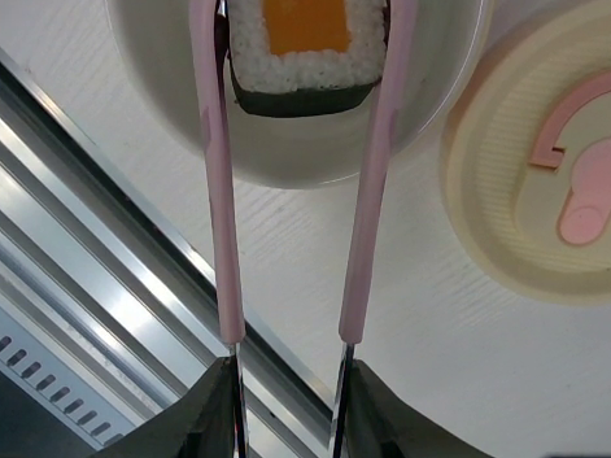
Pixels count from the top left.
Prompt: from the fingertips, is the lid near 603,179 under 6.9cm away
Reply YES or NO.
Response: NO

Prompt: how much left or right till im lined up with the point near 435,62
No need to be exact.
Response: Something like 5cm to the right.

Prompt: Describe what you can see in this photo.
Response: A gripper with two long pink fingers reaches over a pale round bowl, where there is a sushi-like piece with white rice, an orange center and a dark wrap. To the right is a round cream-colored lid with pink parts on it. Silvery metal rails run diagonally along the lower left.

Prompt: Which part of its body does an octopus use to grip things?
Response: An octopus grips things with the suckers on its arms.

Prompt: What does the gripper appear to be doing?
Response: Picking up or placing a sushi-like piece

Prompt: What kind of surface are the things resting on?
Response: They are on a whitish, lightly grained tabletop.

